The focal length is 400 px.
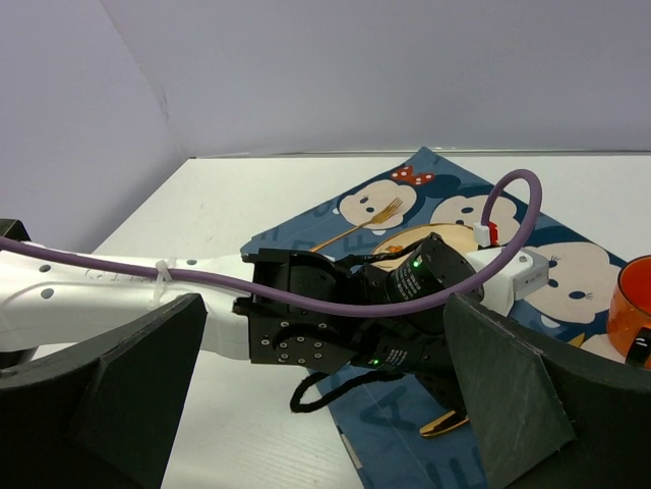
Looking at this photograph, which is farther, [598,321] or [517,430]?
[598,321]

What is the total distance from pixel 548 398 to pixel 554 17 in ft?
2.303

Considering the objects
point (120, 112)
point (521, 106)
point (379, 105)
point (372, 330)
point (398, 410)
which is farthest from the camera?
point (120, 112)

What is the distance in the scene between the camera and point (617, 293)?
393 millimetres

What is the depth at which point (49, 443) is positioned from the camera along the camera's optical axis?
0.219ft

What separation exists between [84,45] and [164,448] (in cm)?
100.4

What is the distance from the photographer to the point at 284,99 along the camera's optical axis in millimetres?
886

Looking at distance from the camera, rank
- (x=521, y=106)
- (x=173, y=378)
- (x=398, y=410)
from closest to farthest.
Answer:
1. (x=173, y=378)
2. (x=398, y=410)
3. (x=521, y=106)

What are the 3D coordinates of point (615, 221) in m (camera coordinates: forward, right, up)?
(0.553, 0.411, 0.030)

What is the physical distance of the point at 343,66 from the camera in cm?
77.8

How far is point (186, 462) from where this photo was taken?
0.466m

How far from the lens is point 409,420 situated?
16.97 inches

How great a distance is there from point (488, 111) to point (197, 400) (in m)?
0.681

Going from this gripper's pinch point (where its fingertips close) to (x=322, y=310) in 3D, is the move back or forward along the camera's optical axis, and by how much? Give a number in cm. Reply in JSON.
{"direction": "forward", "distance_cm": 10.7}

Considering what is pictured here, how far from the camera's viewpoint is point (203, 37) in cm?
84.8

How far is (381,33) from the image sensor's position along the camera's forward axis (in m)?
0.704

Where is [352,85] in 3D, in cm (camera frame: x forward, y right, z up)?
(79.8, 6.1, 31.5)

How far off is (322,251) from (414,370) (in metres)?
0.363

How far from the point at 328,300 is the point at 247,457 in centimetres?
27.7

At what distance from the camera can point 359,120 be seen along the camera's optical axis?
852 millimetres

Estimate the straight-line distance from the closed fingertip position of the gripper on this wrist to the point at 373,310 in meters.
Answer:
0.114

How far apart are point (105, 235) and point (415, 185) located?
0.720 meters

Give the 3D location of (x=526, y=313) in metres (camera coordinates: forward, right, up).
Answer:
(0.486, 0.249, -0.086)

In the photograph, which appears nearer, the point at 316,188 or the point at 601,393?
the point at 601,393

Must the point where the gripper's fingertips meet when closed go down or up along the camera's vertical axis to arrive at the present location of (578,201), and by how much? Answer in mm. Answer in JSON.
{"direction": "up", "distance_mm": 84}

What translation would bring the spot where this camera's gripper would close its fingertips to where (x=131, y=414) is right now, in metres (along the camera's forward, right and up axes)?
(-0.055, -0.045, -0.020)

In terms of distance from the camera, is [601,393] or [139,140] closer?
[601,393]
